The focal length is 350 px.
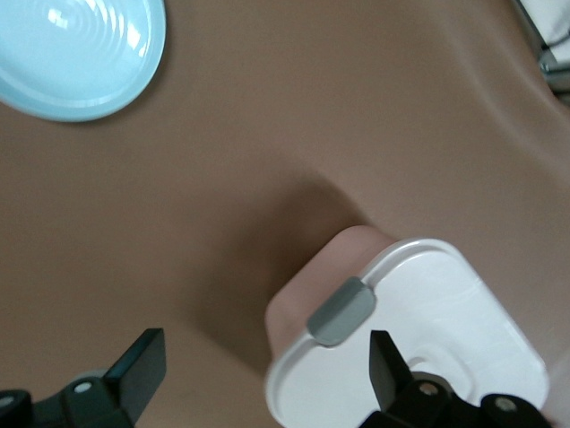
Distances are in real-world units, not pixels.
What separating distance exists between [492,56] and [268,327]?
0.452 metres

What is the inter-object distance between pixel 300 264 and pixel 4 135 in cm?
34.7

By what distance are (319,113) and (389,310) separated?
0.235 meters

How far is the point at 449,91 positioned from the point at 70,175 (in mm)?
460

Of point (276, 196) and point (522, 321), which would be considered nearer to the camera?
point (276, 196)

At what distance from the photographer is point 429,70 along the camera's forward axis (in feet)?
1.419

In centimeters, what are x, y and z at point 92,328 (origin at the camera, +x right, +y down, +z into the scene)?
(-22.7, 13.6, 40.9)

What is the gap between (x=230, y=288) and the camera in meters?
0.441

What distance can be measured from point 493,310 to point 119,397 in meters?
0.366

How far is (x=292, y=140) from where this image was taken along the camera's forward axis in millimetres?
412

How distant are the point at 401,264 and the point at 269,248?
0.182 metres

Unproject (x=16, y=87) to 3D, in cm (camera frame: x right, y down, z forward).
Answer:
(-24.9, -11.7, 32.3)

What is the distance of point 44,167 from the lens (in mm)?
354

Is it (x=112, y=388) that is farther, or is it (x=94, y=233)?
(x=94, y=233)

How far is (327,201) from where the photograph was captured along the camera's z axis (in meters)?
0.443

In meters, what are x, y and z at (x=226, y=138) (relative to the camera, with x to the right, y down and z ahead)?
(-0.066, -0.085, 0.393)

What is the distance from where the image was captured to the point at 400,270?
0.306 metres

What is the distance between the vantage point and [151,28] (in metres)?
0.336

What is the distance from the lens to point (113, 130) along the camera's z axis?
1.185ft

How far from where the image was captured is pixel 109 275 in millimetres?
398

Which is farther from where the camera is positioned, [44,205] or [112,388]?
[44,205]

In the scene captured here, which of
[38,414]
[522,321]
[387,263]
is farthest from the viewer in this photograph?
[522,321]

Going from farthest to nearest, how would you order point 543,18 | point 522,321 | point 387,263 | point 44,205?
point 522,321 → point 543,18 → point 44,205 → point 387,263
